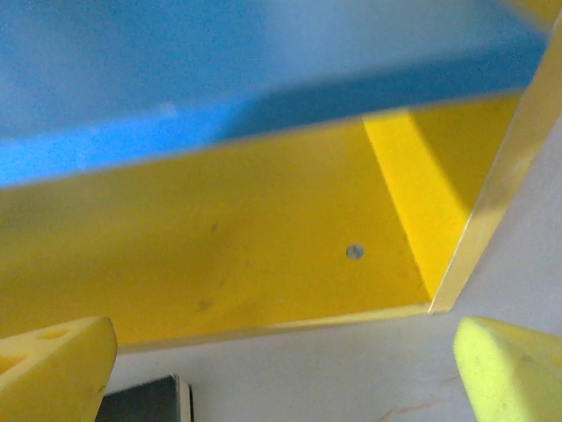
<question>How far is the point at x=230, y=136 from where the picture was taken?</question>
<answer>8.1 cm.</answer>
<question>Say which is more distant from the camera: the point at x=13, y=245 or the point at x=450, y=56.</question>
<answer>The point at x=13, y=245 is deeper.</answer>
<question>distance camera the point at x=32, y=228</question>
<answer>Estimated at 24.6 cm.</answer>
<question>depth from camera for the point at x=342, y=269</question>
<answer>The point at x=342, y=269 sits about 18.8 cm away.</answer>
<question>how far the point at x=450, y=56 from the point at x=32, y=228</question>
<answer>Roughly 27.9 cm in a straight line.</answer>
